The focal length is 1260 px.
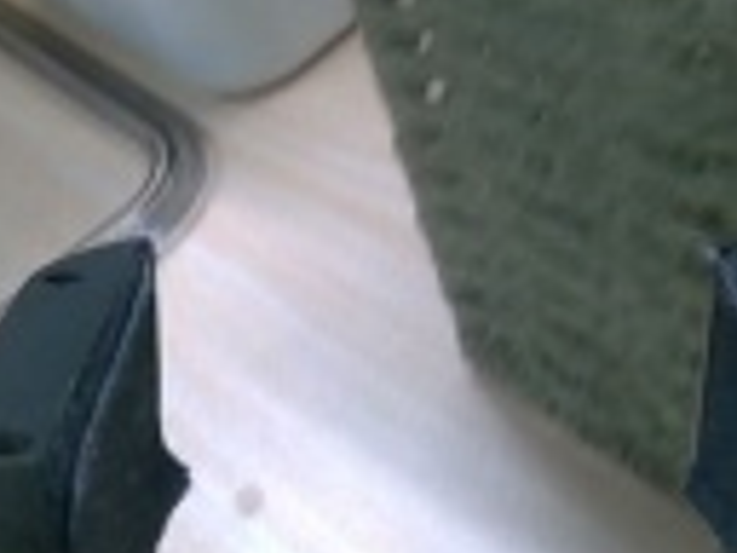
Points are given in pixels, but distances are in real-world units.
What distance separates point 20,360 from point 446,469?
0.16 m

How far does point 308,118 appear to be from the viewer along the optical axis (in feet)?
1.04

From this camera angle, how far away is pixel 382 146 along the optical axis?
0.30m

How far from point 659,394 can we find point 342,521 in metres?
0.07

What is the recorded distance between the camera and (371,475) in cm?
24.5

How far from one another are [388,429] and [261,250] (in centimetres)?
6.2

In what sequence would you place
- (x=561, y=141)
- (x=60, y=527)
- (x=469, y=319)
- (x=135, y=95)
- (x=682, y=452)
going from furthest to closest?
(x=135, y=95), (x=469, y=319), (x=682, y=452), (x=561, y=141), (x=60, y=527)

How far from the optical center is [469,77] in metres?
0.18

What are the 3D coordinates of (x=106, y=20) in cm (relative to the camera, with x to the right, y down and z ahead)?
(-7.2, -7.1, 34.1)

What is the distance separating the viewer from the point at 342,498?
0.24 m

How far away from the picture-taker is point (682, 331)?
0.613 feet

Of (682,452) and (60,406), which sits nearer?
(60,406)

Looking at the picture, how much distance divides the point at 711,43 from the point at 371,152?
0.17m

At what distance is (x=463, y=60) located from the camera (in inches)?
7.06

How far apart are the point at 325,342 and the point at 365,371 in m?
0.01

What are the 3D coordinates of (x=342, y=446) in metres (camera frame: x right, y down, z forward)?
(-0.006, 0.034, 0.251)

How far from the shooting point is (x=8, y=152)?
340 millimetres

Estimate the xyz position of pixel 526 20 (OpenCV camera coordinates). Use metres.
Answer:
(0.020, -0.033, 0.162)

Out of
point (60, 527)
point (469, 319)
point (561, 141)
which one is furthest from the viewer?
point (469, 319)

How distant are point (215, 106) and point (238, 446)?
10.9 cm

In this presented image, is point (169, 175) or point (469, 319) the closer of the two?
point (469, 319)

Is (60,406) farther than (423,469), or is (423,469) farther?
(423,469)

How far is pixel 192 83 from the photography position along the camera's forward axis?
329 mm
